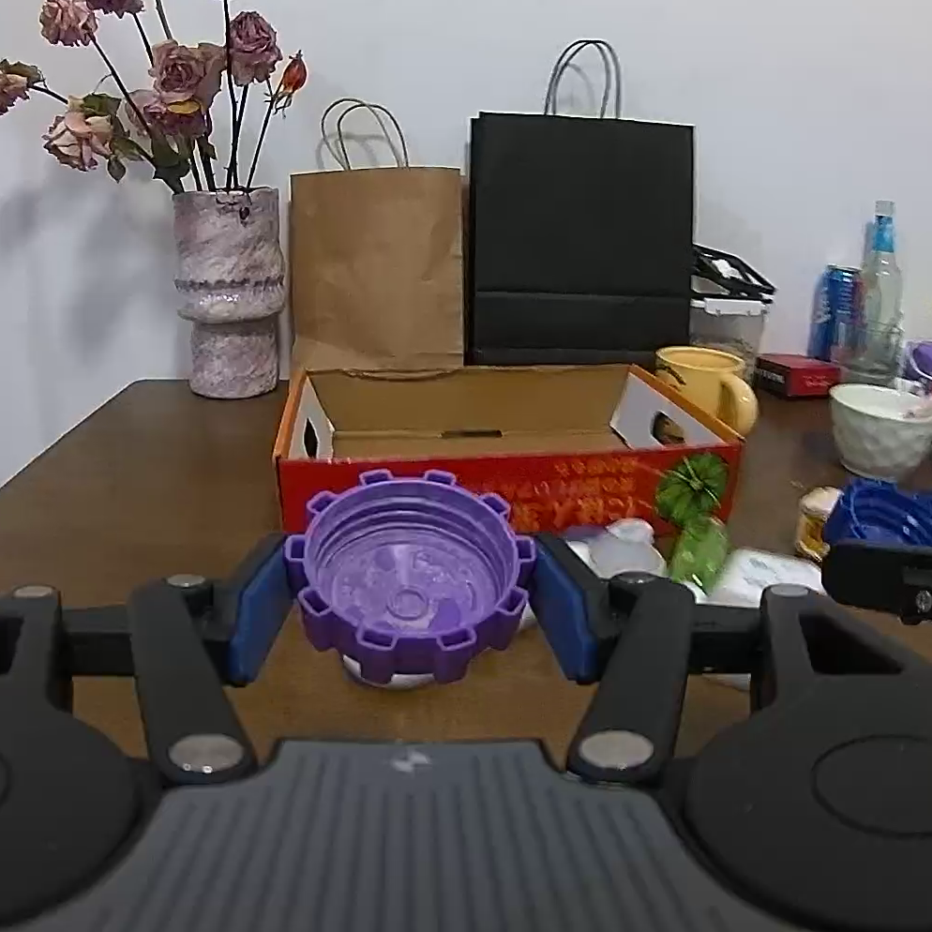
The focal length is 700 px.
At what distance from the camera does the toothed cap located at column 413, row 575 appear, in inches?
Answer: approximately 5.8 in
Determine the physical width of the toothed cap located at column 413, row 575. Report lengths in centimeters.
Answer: approximately 4.6 cm
